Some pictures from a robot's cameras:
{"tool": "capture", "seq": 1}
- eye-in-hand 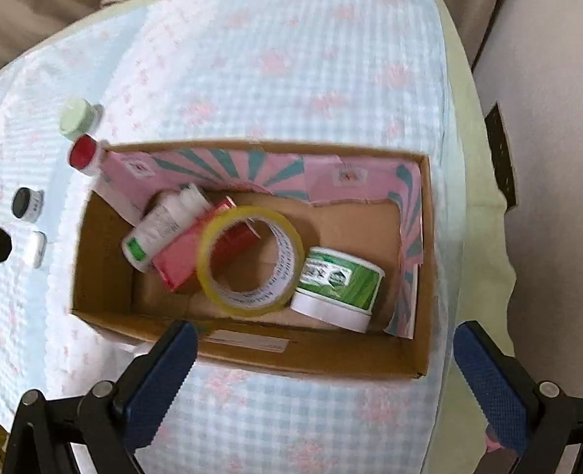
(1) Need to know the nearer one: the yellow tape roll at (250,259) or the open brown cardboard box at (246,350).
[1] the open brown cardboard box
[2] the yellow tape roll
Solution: 1
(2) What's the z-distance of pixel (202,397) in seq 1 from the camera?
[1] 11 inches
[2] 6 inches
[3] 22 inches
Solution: 1
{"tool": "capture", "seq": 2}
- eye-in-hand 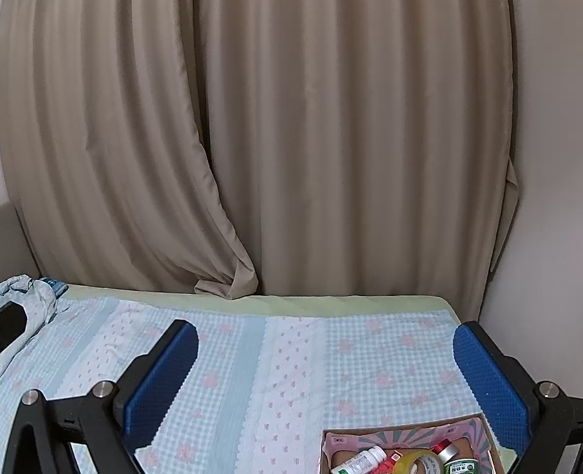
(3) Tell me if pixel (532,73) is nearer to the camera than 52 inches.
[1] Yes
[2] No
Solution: 1
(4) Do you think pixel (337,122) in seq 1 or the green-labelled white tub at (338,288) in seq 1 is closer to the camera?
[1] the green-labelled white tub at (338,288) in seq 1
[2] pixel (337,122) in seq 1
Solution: 1
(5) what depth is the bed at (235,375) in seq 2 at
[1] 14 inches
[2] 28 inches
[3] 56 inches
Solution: 2
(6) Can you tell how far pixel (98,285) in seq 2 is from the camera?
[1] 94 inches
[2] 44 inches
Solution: 2
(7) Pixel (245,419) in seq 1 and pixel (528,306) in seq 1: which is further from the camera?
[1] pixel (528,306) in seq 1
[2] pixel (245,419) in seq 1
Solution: 1
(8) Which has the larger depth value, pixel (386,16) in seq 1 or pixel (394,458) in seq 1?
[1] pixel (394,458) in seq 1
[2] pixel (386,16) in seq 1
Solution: 2
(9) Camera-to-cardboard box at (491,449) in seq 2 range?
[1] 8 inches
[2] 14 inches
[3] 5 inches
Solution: 2
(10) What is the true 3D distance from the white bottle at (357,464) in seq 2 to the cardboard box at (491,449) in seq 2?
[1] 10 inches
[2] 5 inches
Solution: 1
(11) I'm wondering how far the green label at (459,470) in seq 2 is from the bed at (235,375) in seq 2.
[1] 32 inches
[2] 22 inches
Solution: 2
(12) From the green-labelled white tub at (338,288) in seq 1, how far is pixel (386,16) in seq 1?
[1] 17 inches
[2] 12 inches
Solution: 1
